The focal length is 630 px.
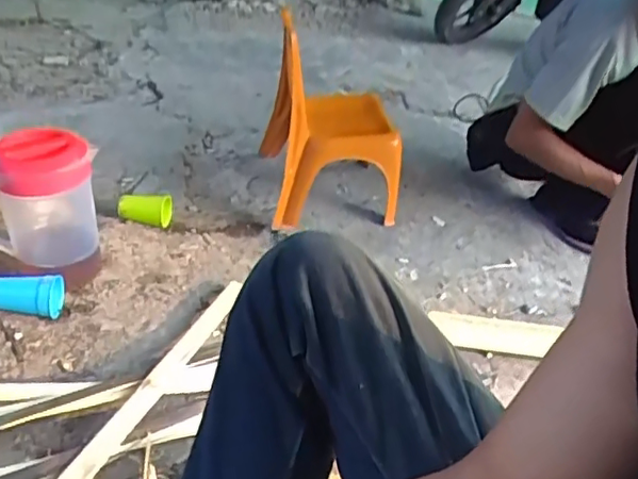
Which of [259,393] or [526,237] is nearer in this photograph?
[259,393]

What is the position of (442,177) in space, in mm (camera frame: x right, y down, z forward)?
(333, -168, 1694)

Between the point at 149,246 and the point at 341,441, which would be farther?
the point at 149,246

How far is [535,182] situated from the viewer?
67.13 inches

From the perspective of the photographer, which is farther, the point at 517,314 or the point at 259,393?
the point at 517,314

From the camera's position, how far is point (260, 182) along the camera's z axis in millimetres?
1594

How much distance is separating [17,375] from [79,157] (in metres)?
0.383

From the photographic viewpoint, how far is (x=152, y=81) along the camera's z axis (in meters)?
2.242

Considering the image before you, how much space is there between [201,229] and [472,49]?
176.0 cm

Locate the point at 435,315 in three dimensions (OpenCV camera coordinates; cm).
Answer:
(21.9, 14.4, 118.8)

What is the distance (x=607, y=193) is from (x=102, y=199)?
120.0 cm

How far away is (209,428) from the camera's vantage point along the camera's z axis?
0.583 meters

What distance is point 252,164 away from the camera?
1.693m

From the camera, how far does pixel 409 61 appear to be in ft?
8.571

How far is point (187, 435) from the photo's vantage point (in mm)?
918

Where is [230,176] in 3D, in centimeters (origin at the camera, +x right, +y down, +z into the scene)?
(-23.3, -16.7, 166.0)

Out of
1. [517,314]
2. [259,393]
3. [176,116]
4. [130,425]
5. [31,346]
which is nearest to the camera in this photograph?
[259,393]

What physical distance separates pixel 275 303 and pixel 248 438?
120 mm

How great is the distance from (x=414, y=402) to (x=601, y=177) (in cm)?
112.4

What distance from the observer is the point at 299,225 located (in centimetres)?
148.1

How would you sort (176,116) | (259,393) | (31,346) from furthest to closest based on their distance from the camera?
(176,116) → (31,346) → (259,393)

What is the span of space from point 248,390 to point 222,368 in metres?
0.044

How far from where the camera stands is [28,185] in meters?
1.029
